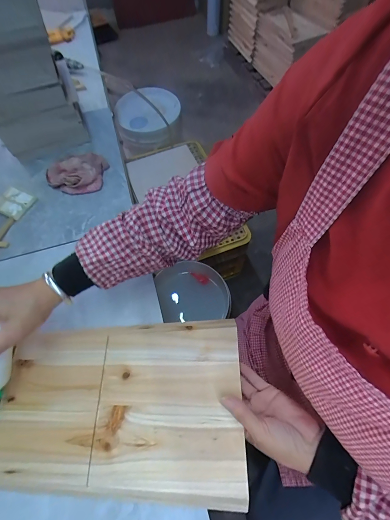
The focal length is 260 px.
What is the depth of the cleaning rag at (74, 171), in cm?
56.2
